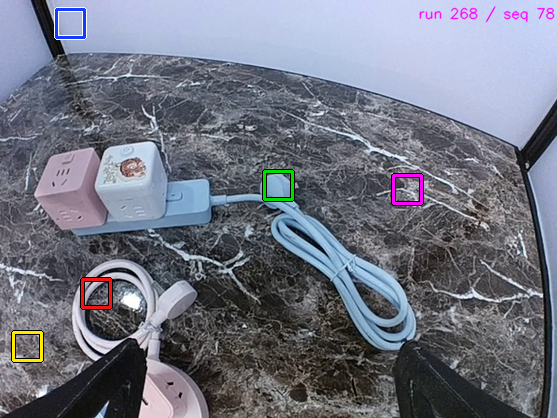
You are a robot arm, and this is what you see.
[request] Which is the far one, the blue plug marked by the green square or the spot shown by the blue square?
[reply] The spot shown by the blue square
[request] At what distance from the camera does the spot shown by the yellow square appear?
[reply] 22.5 cm
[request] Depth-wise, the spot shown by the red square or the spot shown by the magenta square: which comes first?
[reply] The spot shown by the red square
